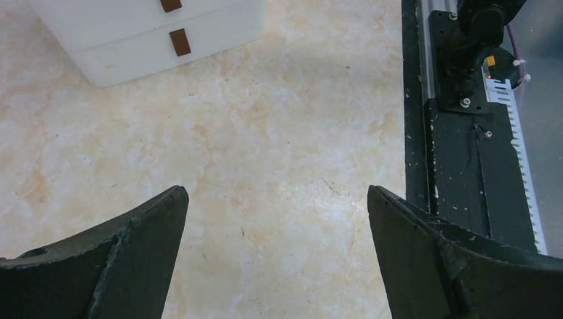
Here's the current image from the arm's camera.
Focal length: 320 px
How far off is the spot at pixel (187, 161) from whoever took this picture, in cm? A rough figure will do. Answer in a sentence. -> The spot at pixel (187, 161) lies at roughly 40 cm from the camera.
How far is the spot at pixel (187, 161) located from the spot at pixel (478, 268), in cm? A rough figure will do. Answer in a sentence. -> Measured in 3D, the distance from the spot at pixel (187, 161) to the spot at pixel (478, 268) is 37 cm.
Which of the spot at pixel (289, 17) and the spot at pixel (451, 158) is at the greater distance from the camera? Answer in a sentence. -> Of the spot at pixel (289, 17) and the spot at pixel (451, 158), the more distant from the viewpoint is the spot at pixel (289, 17).
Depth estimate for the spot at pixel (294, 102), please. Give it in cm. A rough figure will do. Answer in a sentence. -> From the lens, the spot at pixel (294, 102) is about 45 cm away.
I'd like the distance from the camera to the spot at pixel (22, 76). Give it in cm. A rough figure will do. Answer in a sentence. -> Looking through the camera, the spot at pixel (22, 76) is about 44 cm away.
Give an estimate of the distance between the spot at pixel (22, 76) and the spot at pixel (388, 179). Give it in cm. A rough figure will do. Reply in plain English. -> Straight-line distance, the spot at pixel (22, 76) to the spot at pixel (388, 179): 53 cm.
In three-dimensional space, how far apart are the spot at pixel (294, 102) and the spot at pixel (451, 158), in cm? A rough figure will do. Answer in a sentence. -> The 3D distance between the spot at pixel (294, 102) and the spot at pixel (451, 158) comes to 22 cm.
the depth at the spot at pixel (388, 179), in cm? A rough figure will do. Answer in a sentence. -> The estimated depth of the spot at pixel (388, 179) from the camera is 41 cm.
